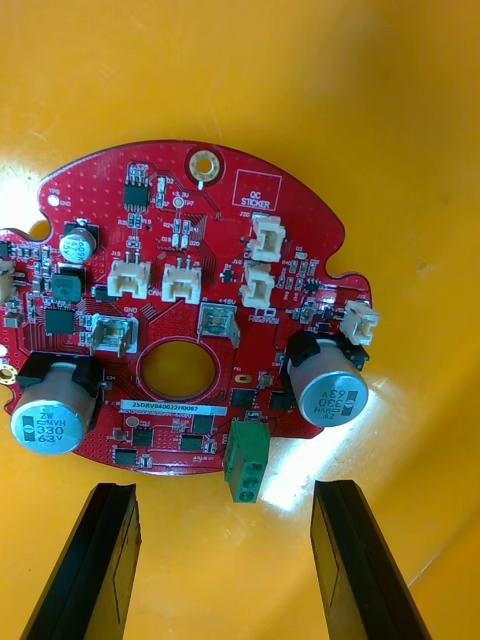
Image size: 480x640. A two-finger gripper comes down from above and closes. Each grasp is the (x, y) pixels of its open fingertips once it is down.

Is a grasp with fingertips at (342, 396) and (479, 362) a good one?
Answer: No

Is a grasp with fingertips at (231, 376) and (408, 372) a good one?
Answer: Yes

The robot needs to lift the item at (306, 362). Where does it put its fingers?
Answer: [[254, 355], [396, 360]]

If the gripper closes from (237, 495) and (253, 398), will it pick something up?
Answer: Yes

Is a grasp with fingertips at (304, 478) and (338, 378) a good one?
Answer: No

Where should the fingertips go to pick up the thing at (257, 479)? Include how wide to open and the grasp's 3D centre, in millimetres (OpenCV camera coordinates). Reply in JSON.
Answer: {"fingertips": [[188, 449], [297, 451]], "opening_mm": 31, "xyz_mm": [4, 39, 110]}

